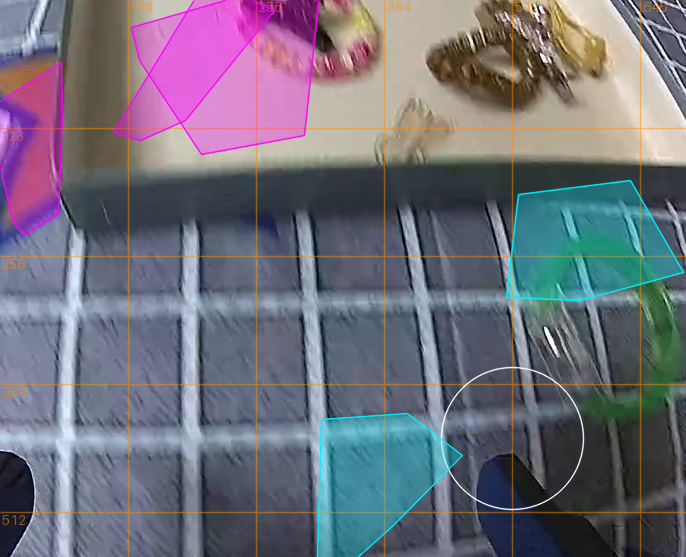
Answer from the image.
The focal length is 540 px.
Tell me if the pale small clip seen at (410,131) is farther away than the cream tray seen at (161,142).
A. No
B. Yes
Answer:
B
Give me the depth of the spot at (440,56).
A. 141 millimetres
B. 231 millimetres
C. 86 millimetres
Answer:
B
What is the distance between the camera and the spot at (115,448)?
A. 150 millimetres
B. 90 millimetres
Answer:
A
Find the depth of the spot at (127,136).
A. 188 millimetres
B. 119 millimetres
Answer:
A
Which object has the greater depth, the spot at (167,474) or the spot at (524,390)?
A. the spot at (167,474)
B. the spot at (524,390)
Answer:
B
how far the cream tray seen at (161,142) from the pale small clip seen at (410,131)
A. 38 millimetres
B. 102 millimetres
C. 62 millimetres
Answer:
B
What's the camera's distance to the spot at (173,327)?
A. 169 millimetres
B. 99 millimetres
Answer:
A
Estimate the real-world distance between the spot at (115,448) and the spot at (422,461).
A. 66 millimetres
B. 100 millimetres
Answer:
B
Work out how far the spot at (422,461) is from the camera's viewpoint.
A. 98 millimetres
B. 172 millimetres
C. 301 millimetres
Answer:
B
